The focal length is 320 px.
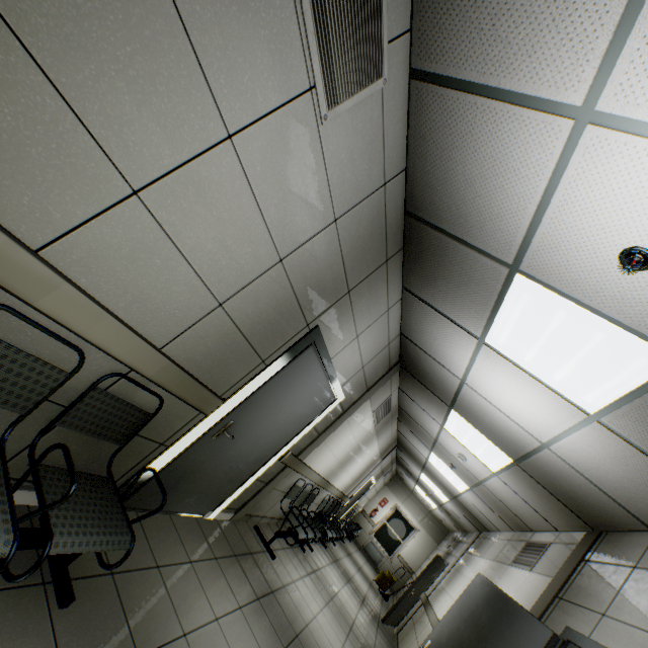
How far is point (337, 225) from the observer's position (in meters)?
2.31

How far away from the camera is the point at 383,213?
2.58 metres

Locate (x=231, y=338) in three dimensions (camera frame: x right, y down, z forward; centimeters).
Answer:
(-65, 10, 229)

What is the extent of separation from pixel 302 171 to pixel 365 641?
24.6ft

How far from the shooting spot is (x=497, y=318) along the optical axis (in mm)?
2682

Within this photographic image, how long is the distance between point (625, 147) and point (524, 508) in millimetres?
5414

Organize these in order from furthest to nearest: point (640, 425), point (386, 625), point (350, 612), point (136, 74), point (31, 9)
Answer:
1. point (386, 625)
2. point (350, 612)
3. point (640, 425)
4. point (136, 74)
5. point (31, 9)

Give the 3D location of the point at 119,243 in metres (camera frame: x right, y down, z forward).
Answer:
(-0.91, -0.36, 1.44)

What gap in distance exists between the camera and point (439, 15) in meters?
1.59

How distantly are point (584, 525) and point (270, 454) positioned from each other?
12.5 ft

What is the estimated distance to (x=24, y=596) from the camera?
62.6 inches

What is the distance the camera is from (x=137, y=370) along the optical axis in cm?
185

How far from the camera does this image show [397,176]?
7.95 ft

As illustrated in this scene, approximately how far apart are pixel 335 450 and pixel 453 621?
8.89 ft

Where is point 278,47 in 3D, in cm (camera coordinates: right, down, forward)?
(-19, -119, 139)

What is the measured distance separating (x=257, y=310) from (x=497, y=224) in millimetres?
1698

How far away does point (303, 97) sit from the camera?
1.60 metres

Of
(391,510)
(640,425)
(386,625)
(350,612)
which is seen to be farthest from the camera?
(391,510)

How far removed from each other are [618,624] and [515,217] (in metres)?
3.13

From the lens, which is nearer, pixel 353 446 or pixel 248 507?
pixel 248 507

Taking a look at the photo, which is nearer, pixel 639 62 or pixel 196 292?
pixel 639 62

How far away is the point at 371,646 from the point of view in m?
5.74

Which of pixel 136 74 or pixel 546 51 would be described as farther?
pixel 546 51
